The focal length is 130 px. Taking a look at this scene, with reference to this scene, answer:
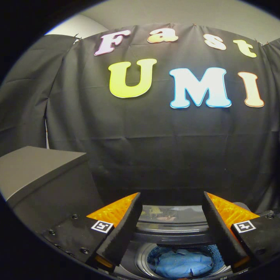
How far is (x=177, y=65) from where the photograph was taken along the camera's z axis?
0.649 m

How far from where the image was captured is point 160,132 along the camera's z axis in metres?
0.722

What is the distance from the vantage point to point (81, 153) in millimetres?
269

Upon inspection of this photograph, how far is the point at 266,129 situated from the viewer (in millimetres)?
513

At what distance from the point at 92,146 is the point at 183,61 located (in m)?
0.859

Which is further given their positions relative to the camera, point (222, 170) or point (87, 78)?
point (87, 78)

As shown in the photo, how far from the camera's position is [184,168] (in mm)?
706

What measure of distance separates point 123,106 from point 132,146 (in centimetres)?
28.3

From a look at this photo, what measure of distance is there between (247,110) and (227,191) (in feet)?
2.089

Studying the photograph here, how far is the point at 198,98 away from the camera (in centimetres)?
62.7

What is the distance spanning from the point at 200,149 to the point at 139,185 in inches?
18.65

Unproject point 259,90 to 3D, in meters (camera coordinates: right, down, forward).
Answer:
(0.734, -0.402, 0.489)

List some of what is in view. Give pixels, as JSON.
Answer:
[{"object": "washing machine", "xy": [172, 233]}]

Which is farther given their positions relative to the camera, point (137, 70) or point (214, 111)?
point (137, 70)

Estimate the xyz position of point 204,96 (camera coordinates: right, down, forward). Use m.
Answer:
(0.347, -0.294, 0.617)

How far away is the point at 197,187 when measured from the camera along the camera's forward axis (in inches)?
27.59

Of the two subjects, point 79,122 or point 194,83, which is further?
point 79,122

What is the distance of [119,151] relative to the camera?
2.603ft
